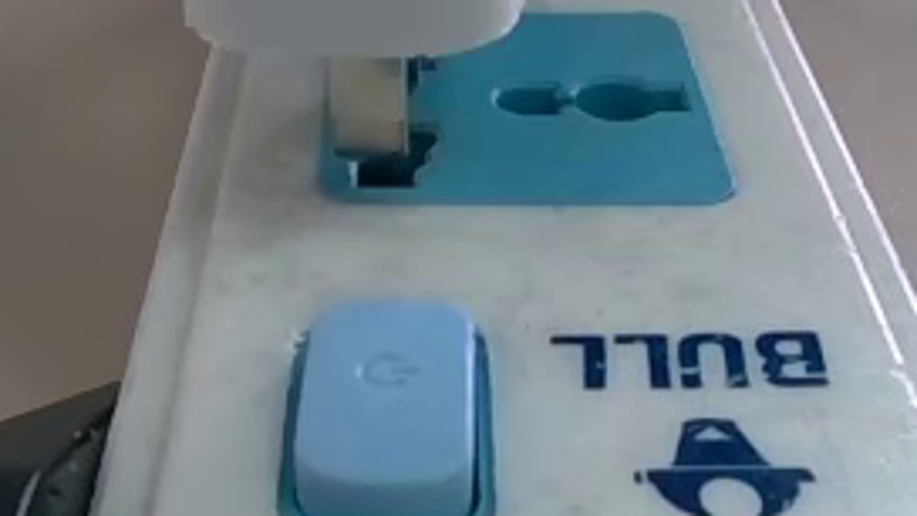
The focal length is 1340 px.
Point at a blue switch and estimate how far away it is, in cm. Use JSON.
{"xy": [386, 460], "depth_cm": 7.9}
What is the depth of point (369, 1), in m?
0.087
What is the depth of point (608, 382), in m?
0.089
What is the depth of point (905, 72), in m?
0.195
